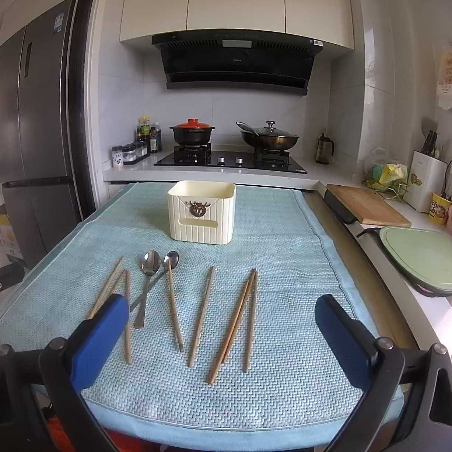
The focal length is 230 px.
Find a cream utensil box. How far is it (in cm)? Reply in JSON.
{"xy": [200, 206], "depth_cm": 52.6}
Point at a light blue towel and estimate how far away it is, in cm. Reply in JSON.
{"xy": [294, 398], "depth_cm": 23.2}
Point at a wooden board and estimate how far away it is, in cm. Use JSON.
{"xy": [368, 206], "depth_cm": 63.3}
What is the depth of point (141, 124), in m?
1.313
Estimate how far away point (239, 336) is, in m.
0.336
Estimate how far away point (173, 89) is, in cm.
128.3
